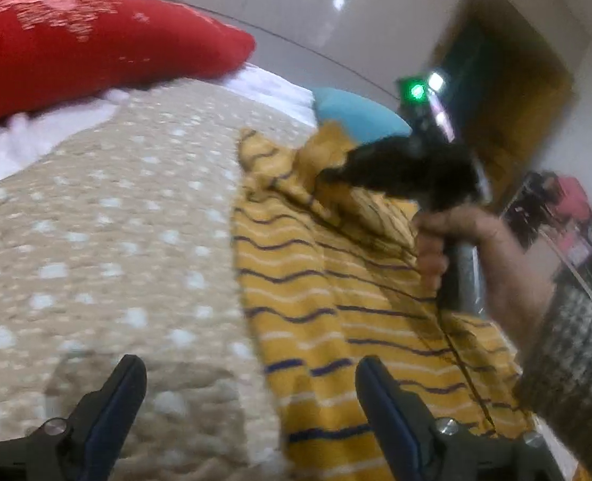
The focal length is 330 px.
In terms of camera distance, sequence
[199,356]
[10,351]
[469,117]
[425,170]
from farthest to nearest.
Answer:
[469,117], [425,170], [199,356], [10,351]

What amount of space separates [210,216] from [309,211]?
0.374 ft

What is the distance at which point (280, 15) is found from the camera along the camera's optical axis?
1.717 metres

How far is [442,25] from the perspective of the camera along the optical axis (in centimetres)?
174.1

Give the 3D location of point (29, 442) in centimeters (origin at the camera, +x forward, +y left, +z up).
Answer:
(4.8, 6.4, -4.9)

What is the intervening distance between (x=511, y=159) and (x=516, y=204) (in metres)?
0.442

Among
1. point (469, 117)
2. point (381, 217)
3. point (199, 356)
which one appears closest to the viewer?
point (199, 356)

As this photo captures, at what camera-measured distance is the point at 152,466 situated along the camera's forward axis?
102mm

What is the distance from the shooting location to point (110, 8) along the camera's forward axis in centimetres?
30.7

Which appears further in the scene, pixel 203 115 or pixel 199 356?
pixel 203 115

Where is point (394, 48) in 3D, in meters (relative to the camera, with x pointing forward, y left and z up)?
(1.843, -0.688, 1.277)

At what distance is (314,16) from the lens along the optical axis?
172.6 centimetres

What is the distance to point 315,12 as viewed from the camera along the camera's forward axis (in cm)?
171.0

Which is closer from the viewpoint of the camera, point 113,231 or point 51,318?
point 51,318

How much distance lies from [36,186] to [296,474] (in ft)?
0.844

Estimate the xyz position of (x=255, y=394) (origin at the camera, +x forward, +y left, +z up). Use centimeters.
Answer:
(15.4, 1.9, -7.9)

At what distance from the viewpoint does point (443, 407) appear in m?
0.211

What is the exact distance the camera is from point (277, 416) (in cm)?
15.1

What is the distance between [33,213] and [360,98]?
932mm

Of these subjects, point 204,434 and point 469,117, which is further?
point 469,117

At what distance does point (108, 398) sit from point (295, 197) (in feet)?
0.939

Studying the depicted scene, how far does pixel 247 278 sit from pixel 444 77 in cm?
293.4

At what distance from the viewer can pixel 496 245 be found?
221 millimetres
